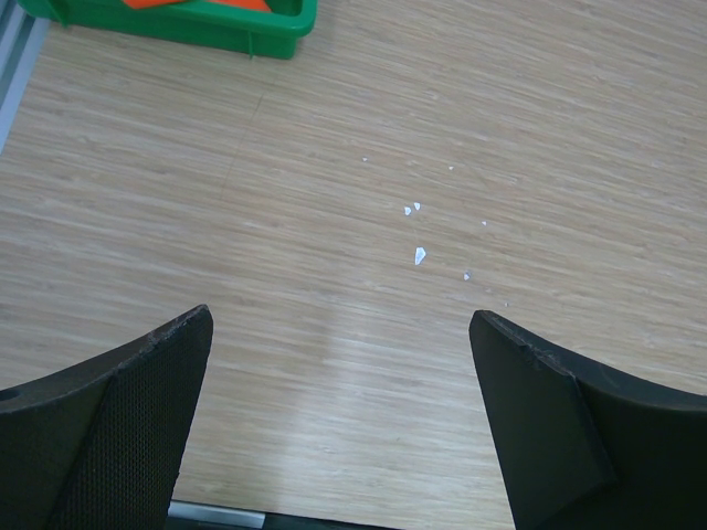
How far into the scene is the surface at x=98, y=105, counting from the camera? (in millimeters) Approximately 351 mm.
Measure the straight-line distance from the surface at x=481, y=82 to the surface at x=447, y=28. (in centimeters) Approximately 6.4 cm.
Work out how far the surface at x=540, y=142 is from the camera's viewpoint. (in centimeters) Approximately 42.2 cm.
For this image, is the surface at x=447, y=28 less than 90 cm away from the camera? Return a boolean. True
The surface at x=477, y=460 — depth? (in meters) Approximately 0.360 m.
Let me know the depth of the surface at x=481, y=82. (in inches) Approximately 16.6 in.
